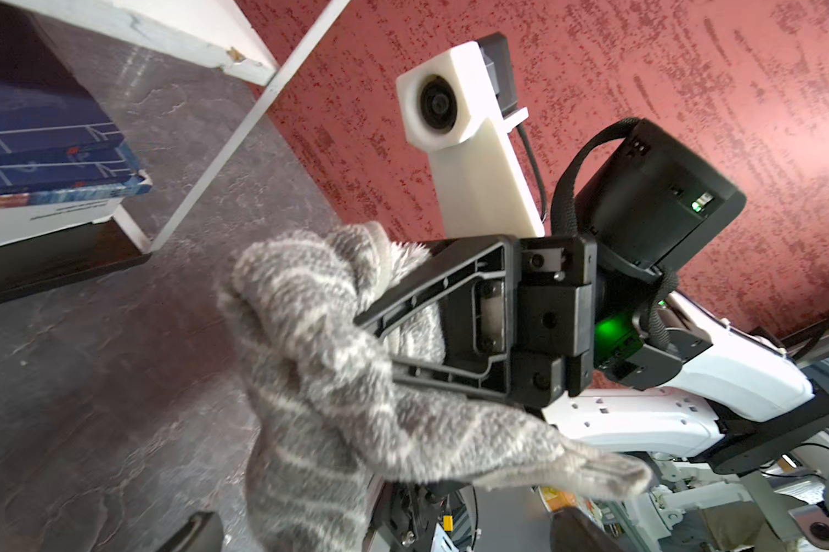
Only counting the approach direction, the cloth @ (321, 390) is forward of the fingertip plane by 16 mm.
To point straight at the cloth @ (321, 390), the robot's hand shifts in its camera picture up.
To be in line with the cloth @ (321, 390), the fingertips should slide 17 mm left.
